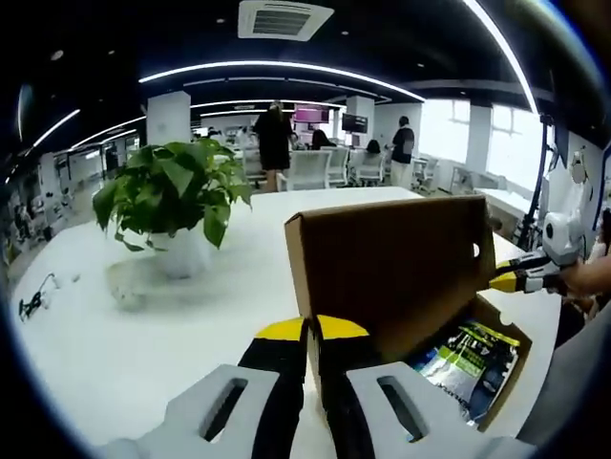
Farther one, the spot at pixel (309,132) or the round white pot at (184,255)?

the spot at pixel (309,132)

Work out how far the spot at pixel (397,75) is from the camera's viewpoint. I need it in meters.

roughly 3.704m

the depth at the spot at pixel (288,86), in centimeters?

roughly 497.5cm

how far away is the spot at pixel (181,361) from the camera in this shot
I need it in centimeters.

roughly 21.0cm

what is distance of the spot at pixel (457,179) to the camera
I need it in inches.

roughly 157.6in

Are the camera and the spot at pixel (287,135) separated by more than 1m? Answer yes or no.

yes

